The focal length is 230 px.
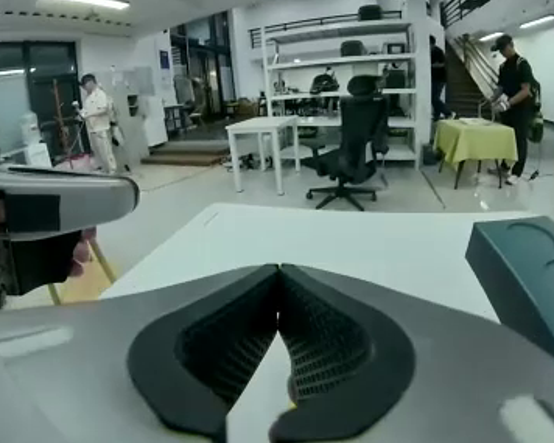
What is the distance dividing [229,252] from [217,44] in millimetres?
6785

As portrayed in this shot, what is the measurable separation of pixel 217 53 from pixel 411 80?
5152 millimetres

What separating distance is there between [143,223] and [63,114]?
133.72 inches

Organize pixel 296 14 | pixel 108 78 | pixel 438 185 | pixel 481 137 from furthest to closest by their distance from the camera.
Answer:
pixel 296 14
pixel 108 78
pixel 438 185
pixel 481 137

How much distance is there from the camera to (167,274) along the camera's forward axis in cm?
41.0

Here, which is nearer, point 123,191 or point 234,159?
point 123,191

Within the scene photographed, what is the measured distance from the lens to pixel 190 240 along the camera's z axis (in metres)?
0.49

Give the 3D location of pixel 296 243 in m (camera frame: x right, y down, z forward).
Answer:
(0.037, 0.043, 0.465)

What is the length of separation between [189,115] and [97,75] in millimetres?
2449

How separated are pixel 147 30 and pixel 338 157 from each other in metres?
4.98

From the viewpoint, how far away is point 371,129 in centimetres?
169.5

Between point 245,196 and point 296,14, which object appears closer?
point 245,196

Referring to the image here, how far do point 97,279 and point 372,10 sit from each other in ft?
12.27

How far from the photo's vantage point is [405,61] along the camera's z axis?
2.50m

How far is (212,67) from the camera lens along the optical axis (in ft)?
17.17

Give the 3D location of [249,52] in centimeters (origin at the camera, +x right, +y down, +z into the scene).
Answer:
(-78.5, -454.1, 526.1)

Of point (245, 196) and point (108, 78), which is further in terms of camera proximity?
point (108, 78)

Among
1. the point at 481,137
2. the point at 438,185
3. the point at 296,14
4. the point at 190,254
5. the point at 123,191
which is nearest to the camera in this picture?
the point at 123,191

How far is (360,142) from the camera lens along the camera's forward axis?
1671mm

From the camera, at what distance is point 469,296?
291 mm

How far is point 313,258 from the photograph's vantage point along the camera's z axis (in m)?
0.42

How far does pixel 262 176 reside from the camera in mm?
3069

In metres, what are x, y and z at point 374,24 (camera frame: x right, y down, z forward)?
(1.160, -2.214, 1.961)
